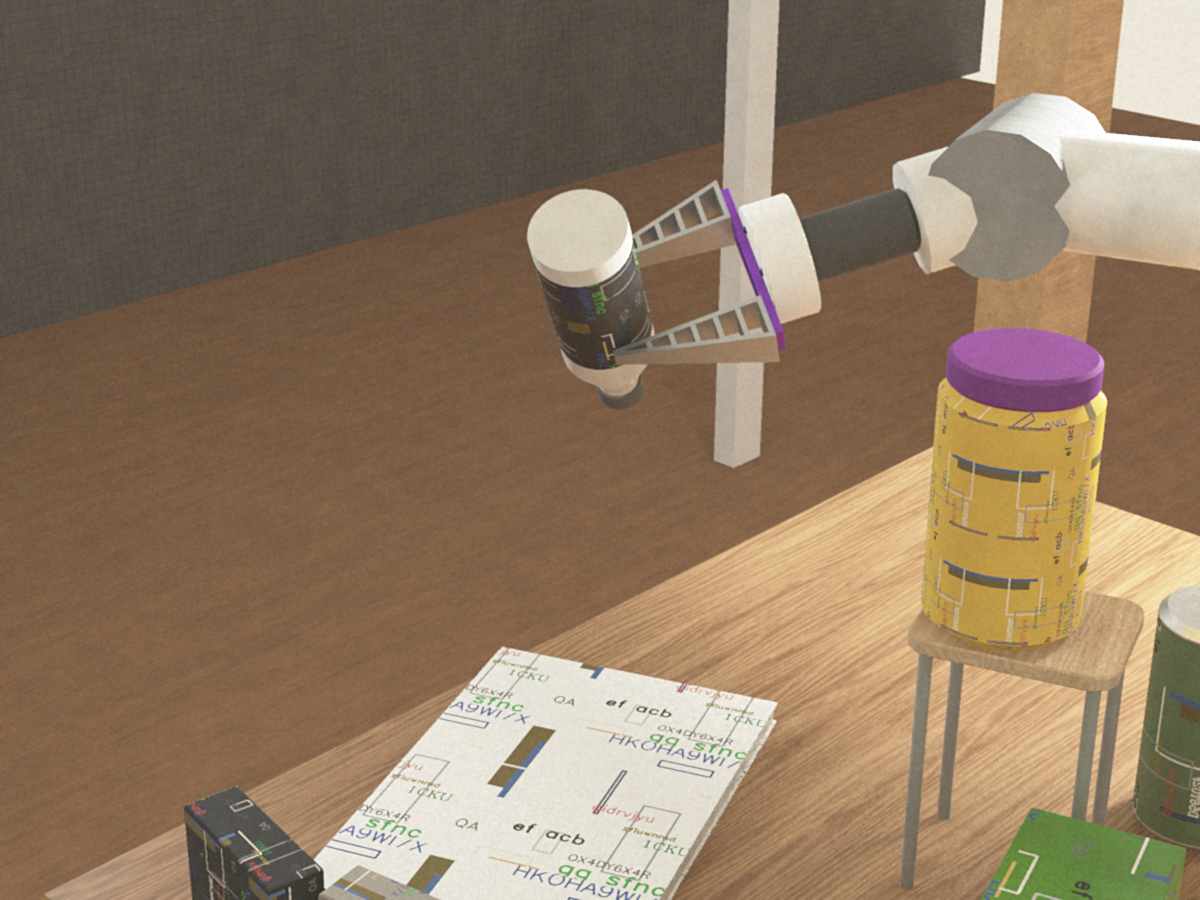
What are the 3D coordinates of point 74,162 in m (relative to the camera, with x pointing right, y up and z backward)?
(-1.041, 0.569, -4.018)

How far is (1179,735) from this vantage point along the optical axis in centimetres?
99.9

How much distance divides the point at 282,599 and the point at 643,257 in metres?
1.86

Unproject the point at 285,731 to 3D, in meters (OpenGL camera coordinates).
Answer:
(-0.417, -0.373, -2.688)

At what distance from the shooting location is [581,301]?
119.2 centimetres

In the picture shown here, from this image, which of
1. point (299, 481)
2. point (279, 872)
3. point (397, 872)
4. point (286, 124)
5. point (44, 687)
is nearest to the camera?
point (279, 872)

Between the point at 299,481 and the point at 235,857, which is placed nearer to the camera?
the point at 235,857

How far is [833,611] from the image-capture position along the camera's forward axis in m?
1.25

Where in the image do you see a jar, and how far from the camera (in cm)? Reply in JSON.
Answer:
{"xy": [1013, 488], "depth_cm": 88.2}

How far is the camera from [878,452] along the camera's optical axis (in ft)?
11.60

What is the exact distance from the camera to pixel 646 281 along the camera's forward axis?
4357mm

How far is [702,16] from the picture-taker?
519.3 cm

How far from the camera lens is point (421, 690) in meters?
2.79

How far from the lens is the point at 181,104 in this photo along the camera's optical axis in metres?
4.16

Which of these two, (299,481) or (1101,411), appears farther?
(299,481)

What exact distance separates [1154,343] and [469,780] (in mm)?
3228

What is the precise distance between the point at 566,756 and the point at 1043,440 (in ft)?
1.10

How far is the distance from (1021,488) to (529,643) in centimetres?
206.4
